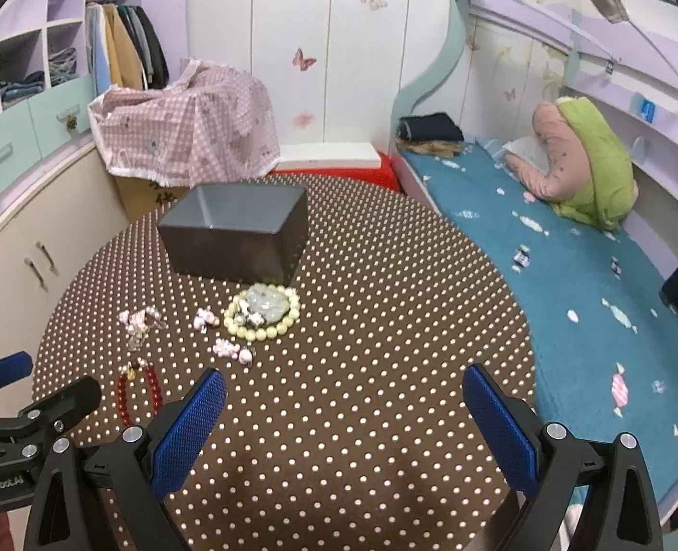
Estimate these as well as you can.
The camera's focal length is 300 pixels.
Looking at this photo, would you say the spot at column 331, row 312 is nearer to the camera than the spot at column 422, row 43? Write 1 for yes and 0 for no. 1
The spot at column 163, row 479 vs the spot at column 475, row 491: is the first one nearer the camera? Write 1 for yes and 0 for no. 1
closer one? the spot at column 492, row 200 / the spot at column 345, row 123 the spot at column 492, row 200
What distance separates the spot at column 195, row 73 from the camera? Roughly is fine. 112 cm
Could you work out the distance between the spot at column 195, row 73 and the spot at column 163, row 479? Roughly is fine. 168 cm
